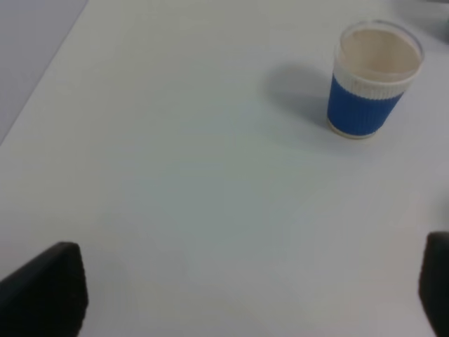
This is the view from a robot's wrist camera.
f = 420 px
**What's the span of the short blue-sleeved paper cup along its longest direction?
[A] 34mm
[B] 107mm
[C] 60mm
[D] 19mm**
[B] 107mm

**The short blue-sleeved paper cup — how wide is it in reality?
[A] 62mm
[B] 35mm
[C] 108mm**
[A] 62mm

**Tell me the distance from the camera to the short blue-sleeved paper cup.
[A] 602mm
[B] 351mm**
[B] 351mm

